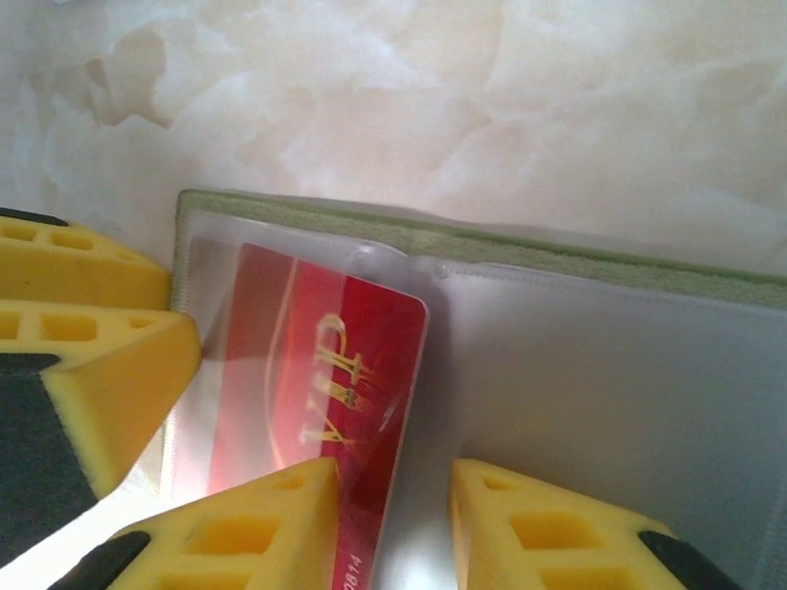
To line the hand up with the red VIP card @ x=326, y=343, how far left or right, and how far up or down? 1.5 centimeters to the left, 1.9 centimeters up
Tell me whether the jaws would still fall short of the red VIP card once pushed 0.97 centimeters along their axis. Return a boolean. True
